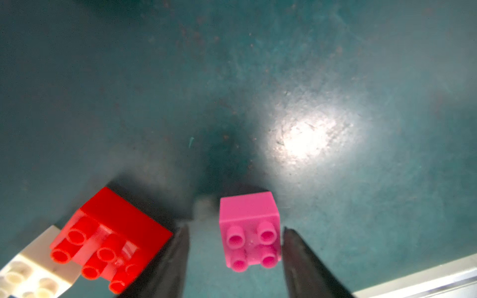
Is the pink brick at <249, 219> more than 1 centimetre wide, edge to edge?
A: No
B: Yes
Answer: B
What is the distance between the long plastic red brick at <111, 239> and the small white brick at <38, 274>, measured point to point?
A: 5.1 centimetres
B: 2.7 centimetres
C: 1.4 centimetres
Answer: A
